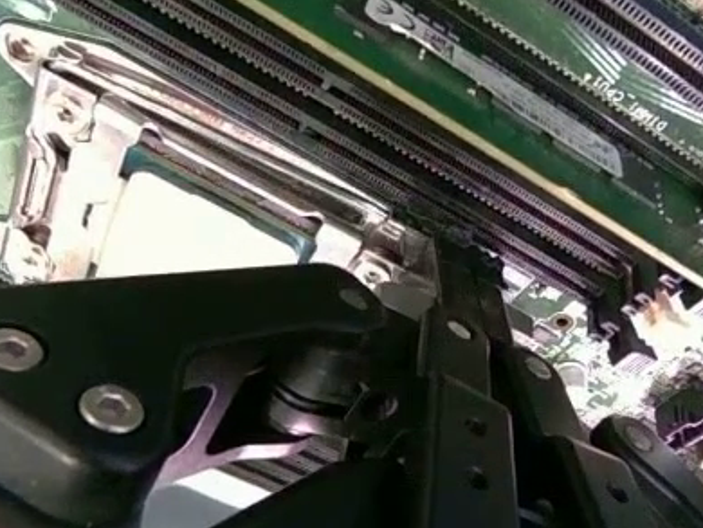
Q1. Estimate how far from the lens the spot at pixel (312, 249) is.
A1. 15 cm, roughly.

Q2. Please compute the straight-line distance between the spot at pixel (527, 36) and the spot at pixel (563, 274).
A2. Somewhere around 5 cm.

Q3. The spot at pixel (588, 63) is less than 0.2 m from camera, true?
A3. Yes

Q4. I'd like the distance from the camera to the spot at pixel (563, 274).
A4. The camera is 15 cm from the spot at pixel (563, 274).

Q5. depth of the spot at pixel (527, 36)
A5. Close to 12 cm.

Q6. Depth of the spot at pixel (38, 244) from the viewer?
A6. I'd say 17 cm.

